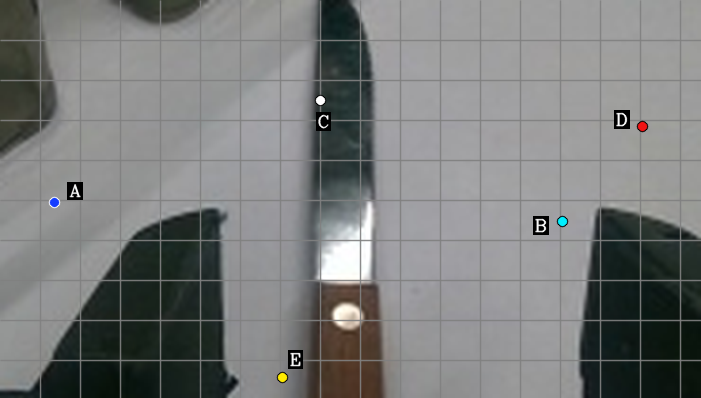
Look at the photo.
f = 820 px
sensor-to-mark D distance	8 in
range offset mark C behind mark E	2 in
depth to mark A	7 in
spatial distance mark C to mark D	3 in
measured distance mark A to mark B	5 in
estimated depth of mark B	7 in
